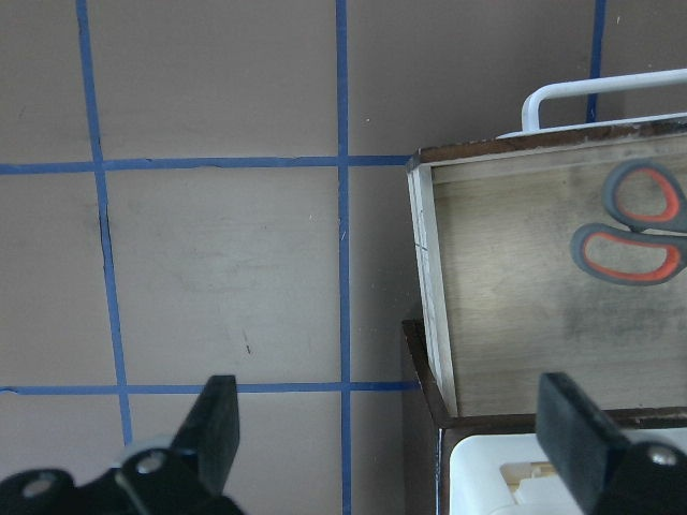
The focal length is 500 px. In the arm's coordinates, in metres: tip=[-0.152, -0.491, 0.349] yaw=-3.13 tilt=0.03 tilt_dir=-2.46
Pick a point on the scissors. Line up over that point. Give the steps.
Scissors: at (671, 220)
Going straight down, the gripper lands at: (364, 229)
Error right in the image ≈ 0.235 m
Error up in the image ≈ 0.018 m
Image right, in the arm's axes = (cos(yaw), sin(yaw)) = (cos(-3.13), sin(-3.13)) = (-1.000, -0.012)
Image up, in the arm's axes = (-sin(yaw), cos(yaw)) = (0.012, -1.000)
Move = error right × image right + error up × image up = 0.235 × (-1.000, -0.012) + 0.018 × (0.012, -1.000) = (-0.235, -0.021) m
Goal = tip + move = (-0.152, -0.491) + (-0.235, -0.021) = (-0.387, -0.512) m
Distance to move = √((-0.235)² + (-0.021)²) = 0.236 m
Lined up before moving (within 0.02 m)? 0.236 ≥ 0.02, so no
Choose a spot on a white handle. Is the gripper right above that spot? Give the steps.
White handle: at (620, 83)
Going straight down, the gripper lands at: (364, 229)
Error right in the image ≈ 0.174 m
Error up in the image ≈ 0.117 m
Image right, in the arm's axes = (cos(yaw), sin(yaw)) = (cos(-3.13), sin(-3.13)) = (-1.000, -0.012)
Image up, in the arm's axes = (-sin(yaw), cos(yaw)) = (0.012, -1.000)
Move = error right × image right + error up × image up = 0.174 × (-1.000, -0.012) + 0.117 × (0.012, -1.000) = (-0.173, -0.119) m
Goal = tip + move = (-0.152, -0.491) + (-0.173, -0.119) = (-0.325, -0.610) m
Distance to move = √((-0.173)² + (-0.119)²) = 0.210 m
Lined up (within 0.02 m)? 0.210 ≥ 0.02, so no
